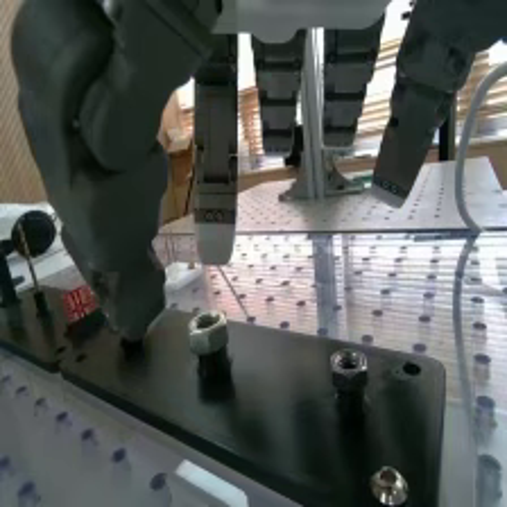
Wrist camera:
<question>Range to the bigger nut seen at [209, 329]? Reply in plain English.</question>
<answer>Depth: 14.6 cm.</answer>
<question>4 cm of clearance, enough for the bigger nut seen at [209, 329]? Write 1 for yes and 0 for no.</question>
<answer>1</answer>
